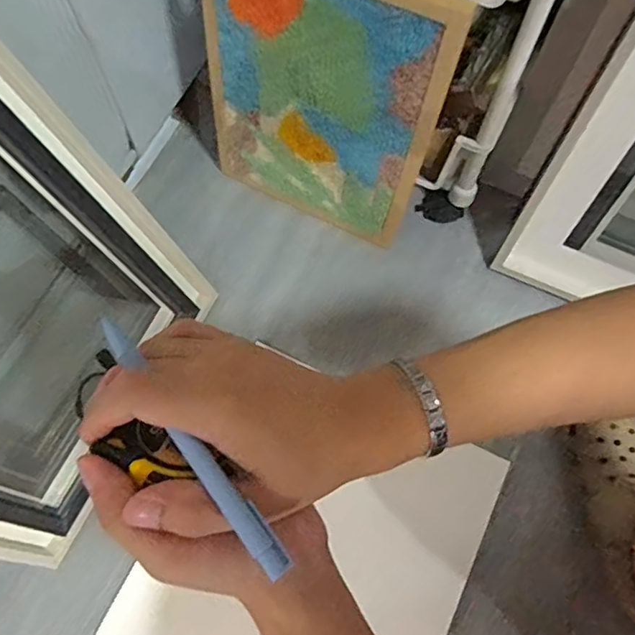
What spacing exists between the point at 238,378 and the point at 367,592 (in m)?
0.50

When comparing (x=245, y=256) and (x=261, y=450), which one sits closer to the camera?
(x=261, y=450)

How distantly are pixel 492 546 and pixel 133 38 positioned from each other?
74.8 cm

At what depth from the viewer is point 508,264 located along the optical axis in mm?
806

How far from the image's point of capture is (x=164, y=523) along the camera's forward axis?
0.25 m

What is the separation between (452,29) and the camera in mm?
521

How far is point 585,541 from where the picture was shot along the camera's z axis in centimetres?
68.6

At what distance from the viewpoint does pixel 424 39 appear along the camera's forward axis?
0.54 metres

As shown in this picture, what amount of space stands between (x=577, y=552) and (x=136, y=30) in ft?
2.65

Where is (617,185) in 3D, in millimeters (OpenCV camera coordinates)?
(358, -158, 722)

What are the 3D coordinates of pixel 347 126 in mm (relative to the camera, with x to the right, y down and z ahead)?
(33, -218, 662)

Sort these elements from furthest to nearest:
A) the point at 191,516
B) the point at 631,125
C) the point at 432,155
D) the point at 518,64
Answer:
the point at 432,155
the point at 631,125
the point at 518,64
the point at 191,516

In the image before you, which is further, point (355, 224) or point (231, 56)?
point (355, 224)

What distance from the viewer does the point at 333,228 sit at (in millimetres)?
837

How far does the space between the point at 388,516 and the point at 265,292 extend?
332 millimetres

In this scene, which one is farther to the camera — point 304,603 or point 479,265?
point 479,265

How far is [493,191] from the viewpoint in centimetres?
86.9

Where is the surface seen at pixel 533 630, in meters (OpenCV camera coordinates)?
(0.243, 0.354, 0.669)

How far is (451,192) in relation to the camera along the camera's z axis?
792 mm

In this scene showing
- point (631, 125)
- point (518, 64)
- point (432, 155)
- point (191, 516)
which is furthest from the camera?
point (432, 155)

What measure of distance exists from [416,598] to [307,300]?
0.40 m

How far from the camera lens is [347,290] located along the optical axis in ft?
2.63

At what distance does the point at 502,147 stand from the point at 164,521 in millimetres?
736
